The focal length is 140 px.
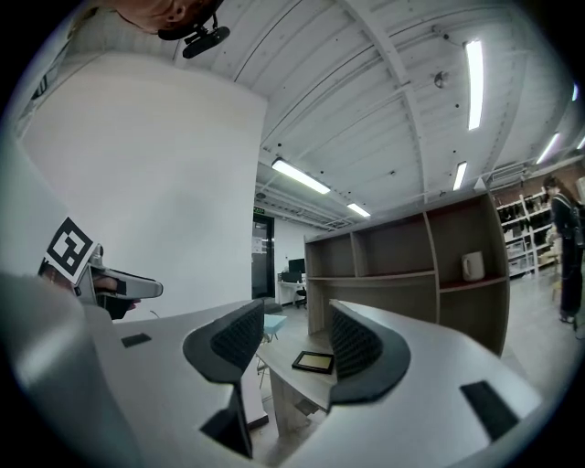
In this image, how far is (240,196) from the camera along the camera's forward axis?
782 millimetres

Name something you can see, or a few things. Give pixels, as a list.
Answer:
- white mug [473,266]

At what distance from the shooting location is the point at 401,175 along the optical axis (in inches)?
98.73

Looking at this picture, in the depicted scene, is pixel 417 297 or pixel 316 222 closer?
pixel 417 297

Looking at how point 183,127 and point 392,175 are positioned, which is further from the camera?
point 392,175

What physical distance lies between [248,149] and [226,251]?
2.409 feet

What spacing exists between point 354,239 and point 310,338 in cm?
57.1

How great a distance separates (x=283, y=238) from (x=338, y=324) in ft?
13.794

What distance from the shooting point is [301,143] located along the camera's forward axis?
189.1 cm

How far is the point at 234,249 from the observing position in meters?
0.696

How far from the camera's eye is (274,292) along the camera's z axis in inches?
143.94

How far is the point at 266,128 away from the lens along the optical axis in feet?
5.226

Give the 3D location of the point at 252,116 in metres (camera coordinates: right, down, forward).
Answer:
(-0.363, -1.022, 0.969)

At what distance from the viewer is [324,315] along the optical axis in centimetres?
78.8

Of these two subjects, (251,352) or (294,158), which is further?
(294,158)

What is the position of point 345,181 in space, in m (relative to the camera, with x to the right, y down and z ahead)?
(1.130, -1.155, 2.870)

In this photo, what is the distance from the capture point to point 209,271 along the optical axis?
58.9cm

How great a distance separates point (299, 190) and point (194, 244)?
9.469ft
